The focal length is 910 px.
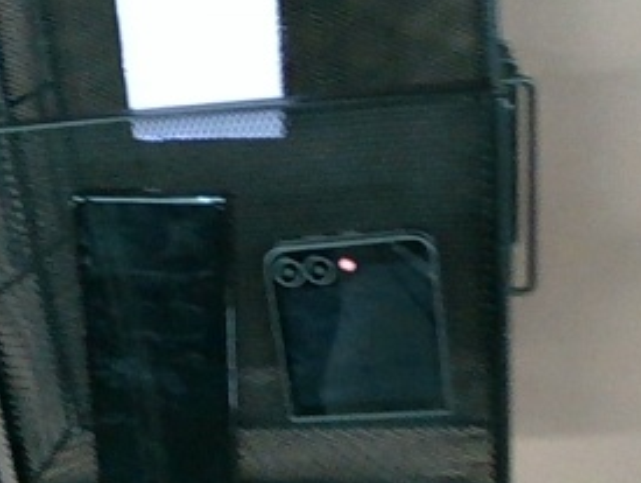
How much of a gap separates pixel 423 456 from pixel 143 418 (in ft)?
0.463

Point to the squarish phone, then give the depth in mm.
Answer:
(357, 325), 387 mm

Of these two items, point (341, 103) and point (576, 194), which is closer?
point (341, 103)

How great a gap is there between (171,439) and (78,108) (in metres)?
0.207

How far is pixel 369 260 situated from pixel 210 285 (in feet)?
0.231

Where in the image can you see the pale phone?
[196, 29]

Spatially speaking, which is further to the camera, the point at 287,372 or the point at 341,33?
the point at 341,33

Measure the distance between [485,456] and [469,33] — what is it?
0.216m

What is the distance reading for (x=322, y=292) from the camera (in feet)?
1.263

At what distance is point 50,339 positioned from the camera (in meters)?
0.488

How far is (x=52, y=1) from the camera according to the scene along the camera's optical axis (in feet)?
1.629

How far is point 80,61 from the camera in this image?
1.662ft

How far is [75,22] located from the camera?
1.639ft

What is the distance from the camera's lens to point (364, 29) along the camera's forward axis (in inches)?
19.07

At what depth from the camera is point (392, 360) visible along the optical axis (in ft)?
1.279

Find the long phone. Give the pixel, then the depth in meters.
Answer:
[152,379], 0.409 meters

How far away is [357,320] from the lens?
0.386 m

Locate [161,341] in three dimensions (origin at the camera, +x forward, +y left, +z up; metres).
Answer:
(0.403, 0.072, -0.045)

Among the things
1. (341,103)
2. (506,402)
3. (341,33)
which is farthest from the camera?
(341,33)

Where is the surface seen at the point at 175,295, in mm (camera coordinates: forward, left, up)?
(395, 64, -24)
